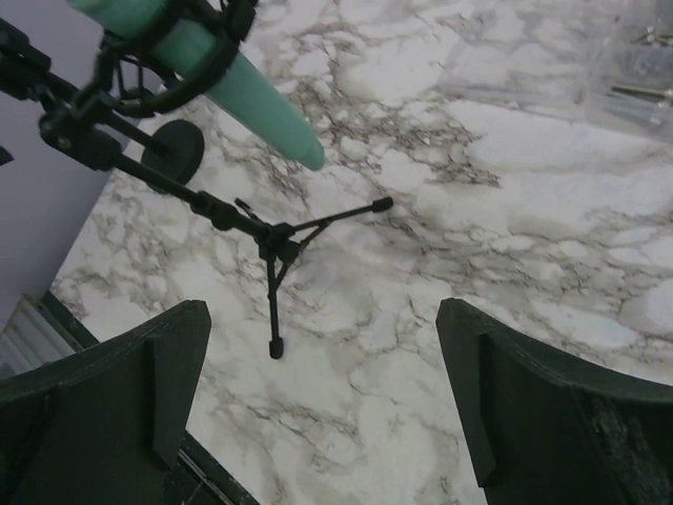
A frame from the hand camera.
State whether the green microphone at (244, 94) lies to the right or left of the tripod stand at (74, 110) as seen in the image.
Right
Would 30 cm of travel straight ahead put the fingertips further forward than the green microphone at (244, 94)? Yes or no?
Yes
